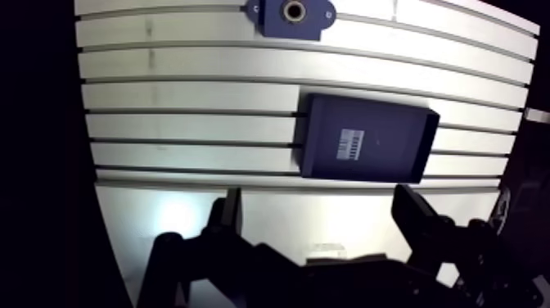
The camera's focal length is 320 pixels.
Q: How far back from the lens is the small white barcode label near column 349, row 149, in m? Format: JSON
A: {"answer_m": 0.478}
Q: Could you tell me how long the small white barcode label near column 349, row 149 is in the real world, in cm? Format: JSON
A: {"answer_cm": 5.0}
